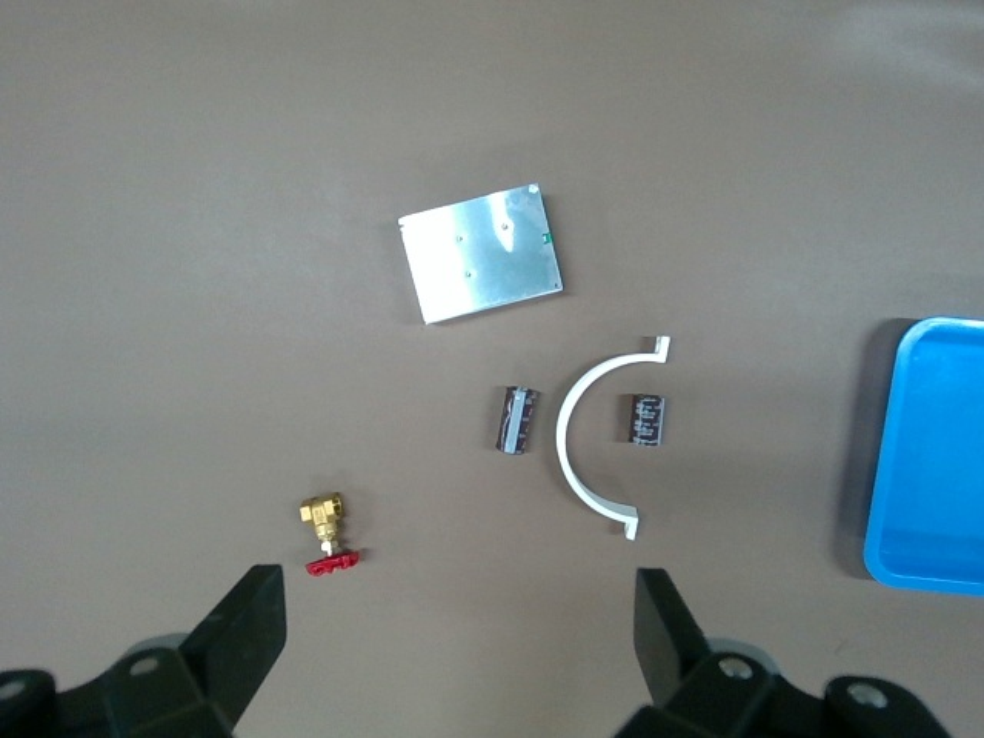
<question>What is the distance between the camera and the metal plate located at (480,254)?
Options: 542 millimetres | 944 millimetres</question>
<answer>542 millimetres</answer>
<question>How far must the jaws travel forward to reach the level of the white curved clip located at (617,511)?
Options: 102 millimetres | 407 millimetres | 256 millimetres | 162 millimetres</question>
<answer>407 millimetres</answer>
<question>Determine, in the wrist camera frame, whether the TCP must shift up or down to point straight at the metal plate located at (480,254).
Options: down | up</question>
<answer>up</answer>
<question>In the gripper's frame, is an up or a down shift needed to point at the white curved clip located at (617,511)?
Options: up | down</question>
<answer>down</answer>
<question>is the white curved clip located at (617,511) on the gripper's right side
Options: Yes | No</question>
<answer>Yes</answer>
